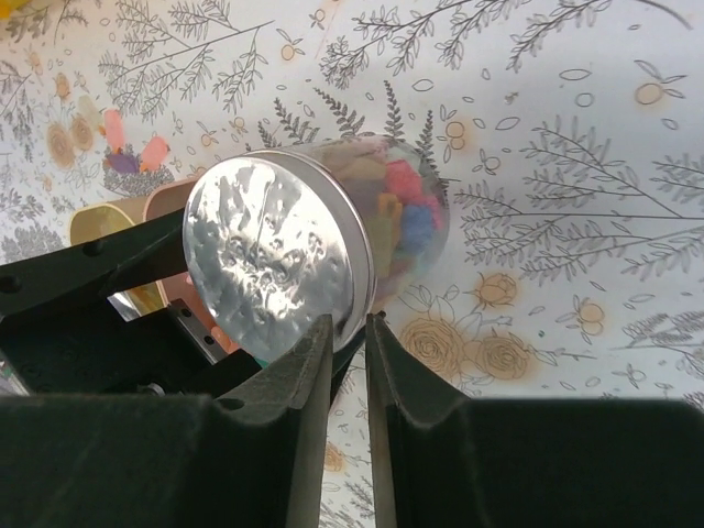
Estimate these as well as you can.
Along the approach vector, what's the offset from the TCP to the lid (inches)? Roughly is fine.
1 in

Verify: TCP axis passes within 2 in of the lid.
yes

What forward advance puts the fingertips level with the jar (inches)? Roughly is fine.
1 in

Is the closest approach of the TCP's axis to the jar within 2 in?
yes

